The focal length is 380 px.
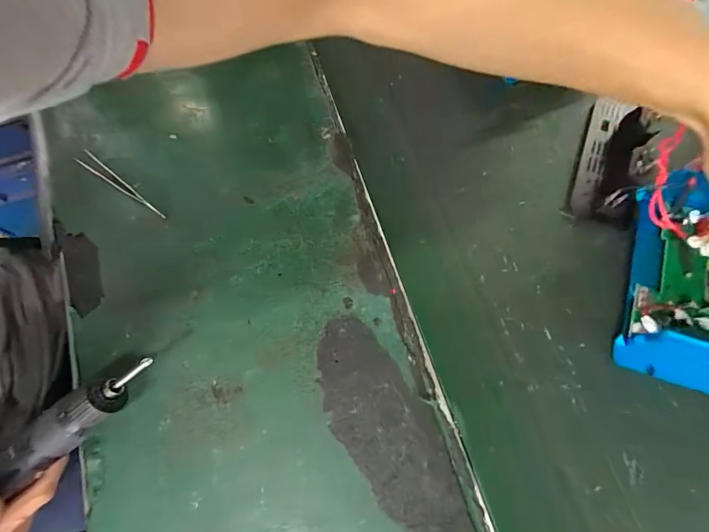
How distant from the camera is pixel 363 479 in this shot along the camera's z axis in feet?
0.946

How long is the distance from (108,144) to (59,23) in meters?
0.301

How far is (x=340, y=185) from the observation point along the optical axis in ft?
1.191

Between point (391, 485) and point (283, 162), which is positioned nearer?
point (391, 485)

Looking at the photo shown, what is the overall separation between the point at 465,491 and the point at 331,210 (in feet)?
0.824

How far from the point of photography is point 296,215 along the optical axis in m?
0.357

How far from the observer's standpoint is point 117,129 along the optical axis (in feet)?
1.268

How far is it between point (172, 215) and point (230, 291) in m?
0.097

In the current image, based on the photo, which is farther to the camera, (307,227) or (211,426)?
(307,227)

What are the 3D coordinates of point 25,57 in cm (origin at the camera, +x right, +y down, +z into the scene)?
(-11.0, -7.0, 12.9)

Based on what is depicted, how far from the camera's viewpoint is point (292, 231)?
1.157 feet

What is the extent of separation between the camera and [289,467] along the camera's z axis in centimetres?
29.4

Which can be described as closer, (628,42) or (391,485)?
(628,42)

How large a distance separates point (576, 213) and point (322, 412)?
0.289 metres

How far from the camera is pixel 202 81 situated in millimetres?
395

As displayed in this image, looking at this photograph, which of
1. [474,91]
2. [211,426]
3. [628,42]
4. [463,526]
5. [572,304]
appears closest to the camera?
[628,42]

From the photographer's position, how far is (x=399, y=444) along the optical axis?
0.294m

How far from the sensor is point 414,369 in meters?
0.310

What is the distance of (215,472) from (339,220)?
8.97 inches

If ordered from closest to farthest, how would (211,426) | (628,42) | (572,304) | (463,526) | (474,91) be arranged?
(628,42) < (463,526) < (211,426) < (572,304) < (474,91)

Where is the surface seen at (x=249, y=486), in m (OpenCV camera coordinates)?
(-0.080, 0.167, 0.290)

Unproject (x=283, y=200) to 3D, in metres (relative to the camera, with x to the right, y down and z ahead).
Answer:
(-0.067, -0.062, 0.362)

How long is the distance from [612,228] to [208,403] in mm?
381
